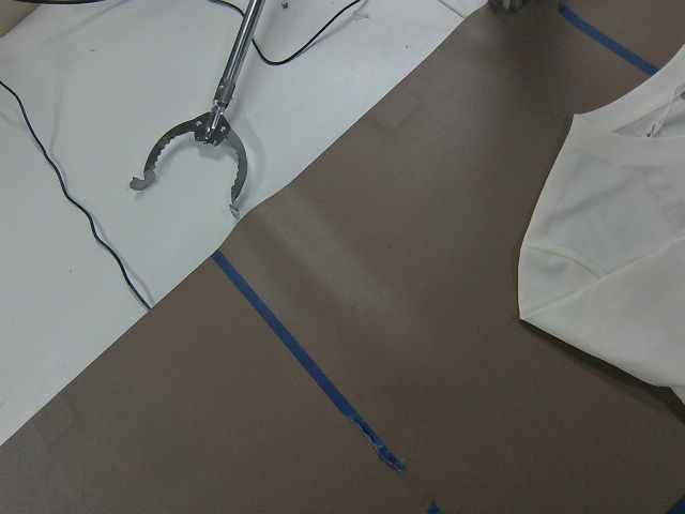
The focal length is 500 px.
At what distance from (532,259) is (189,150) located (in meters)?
0.45

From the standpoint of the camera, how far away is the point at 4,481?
0.45 meters

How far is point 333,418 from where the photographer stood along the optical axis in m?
0.41

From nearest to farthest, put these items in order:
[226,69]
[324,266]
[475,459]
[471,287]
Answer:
[475,459] → [471,287] → [324,266] → [226,69]

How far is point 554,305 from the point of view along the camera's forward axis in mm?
397

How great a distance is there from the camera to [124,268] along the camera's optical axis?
2.002ft

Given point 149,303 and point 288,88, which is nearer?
point 149,303

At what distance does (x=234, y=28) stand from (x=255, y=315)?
446 mm

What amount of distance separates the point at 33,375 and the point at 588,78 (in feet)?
2.22

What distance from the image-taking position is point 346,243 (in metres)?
0.45

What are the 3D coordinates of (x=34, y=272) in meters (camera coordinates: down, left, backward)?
(0.016, 0.394, -0.635)

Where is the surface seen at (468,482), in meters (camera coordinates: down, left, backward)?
(0.168, -0.094, -0.375)

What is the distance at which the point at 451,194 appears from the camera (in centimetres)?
44.4

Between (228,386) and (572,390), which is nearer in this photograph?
(572,390)

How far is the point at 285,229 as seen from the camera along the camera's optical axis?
0.47m

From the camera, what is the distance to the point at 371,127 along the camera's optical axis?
1.570ft

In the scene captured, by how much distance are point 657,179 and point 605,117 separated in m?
0.07

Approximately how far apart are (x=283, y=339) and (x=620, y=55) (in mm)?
397

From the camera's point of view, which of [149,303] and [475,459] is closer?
[475,459]

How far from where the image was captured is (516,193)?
43.2 cm

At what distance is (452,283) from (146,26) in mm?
603

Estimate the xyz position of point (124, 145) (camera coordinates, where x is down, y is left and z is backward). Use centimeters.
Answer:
(-15.4, 29.2, -66.7)

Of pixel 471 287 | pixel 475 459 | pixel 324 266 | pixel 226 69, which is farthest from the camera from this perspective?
pixel 226 69
